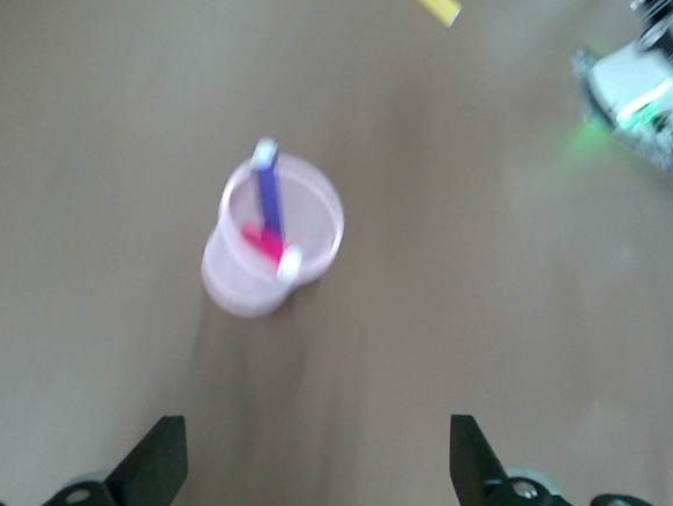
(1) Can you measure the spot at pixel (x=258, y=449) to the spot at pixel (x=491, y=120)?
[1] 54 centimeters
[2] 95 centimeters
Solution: 1
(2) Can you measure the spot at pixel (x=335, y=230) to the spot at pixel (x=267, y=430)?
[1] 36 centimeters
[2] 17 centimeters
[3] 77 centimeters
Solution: 2
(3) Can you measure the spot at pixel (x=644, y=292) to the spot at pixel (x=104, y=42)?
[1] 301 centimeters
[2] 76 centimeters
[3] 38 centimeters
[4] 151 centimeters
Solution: 2
